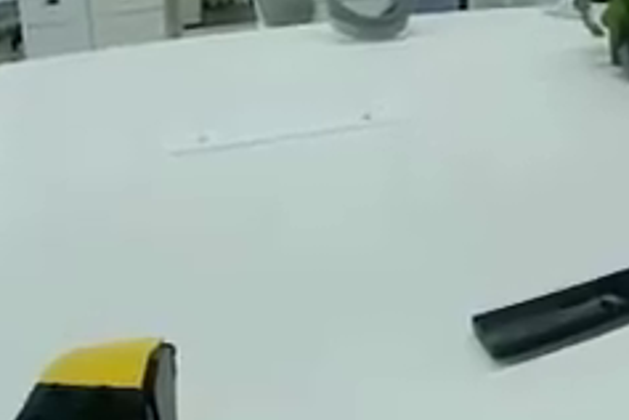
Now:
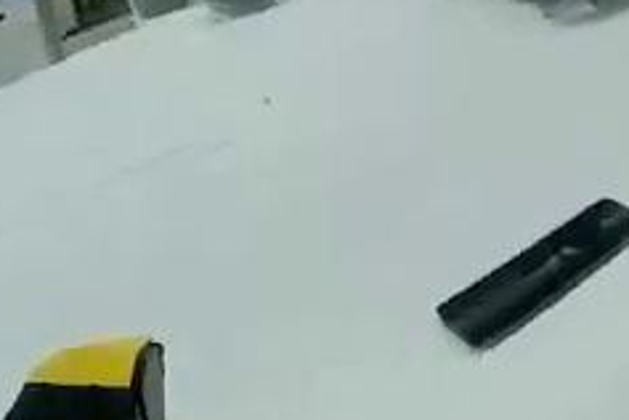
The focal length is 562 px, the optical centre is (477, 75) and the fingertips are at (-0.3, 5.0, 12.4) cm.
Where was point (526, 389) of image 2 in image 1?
[542, 411]
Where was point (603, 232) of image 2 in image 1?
out of view
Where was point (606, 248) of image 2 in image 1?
out of view
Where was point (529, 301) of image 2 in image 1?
[563, 332]
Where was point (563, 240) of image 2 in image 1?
[609, 287]
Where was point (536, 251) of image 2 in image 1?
[580, 291]
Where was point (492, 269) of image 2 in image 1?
[534, 297]
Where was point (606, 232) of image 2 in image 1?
out of view
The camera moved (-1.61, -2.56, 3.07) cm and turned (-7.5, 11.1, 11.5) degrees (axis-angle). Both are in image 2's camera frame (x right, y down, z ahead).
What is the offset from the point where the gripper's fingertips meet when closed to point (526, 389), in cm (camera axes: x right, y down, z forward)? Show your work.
In image 1: (542, 411)
Lens distortion: large, but it has little effect on this depth
With the camera's turn undone = (542, 411) rotated by (7.5, -11.1, -11.5) degrees = (486, 307)
Shift in y = 307 - 389 = -82 px
Pixels from centre = 307 - 75 = 232 px
Depth = (focal length * move down - pixels from centre * move ahead) / shift = (562 * (-2.56) - 232 * 3.07) / (-82) = (-1438.72 - 712.24) / (-82) = -2150.96 / (-82) = 26.2 cm
Right of the camera ≈ 2.6 cm
Down from the camera ≈ 16.5 cm
Offset = (right, down, depth) - fingertips = (2.6, 16.5, 26.2) - (-0.3, 5.0, 12.4) = (2.9, 11.5, 13.8) cm
If I closed now, would that point be between the fingertips? no
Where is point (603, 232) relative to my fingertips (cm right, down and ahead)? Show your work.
In image 1: out of view, so can't triangulate
Depth ≈ 36.1 cm
Right of the camera ≈ 8.5 cm
Down from the camera ≈ 10.5 cm
Offset = (right, down, depth) - fingertips = (8.5, 10.5, 36.1) - (-0.3, 5.0, 12.4) = (8.8, 5.5, 23.7) cm
If I closed now, would that point be between the fingertips? no
